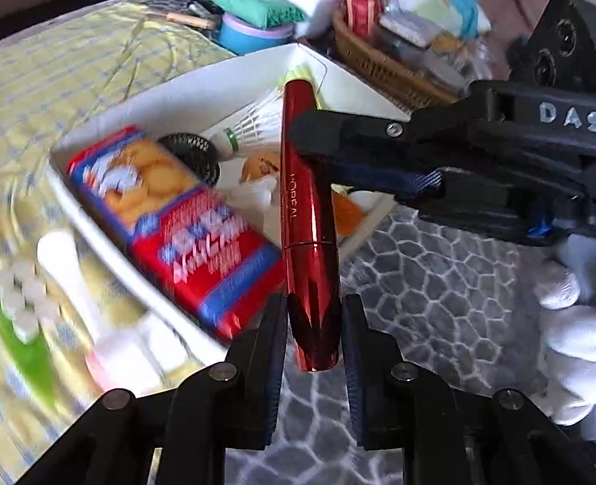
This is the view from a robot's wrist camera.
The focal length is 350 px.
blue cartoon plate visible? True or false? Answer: false
Where in the image do you see the grey patterned floor, and how far from the camera (in mm)? Answer: [435, 306], 320 millimeters
Could you estimate how much farther the surface at [58, 423] is from the camera than the surface at [539, 284]? (Unit: mm) Answer in a sentence. Answer: Seen from the camera, the surface at [58, 423] lies further off than the surface at [539, 284] by about 45 millimeters.
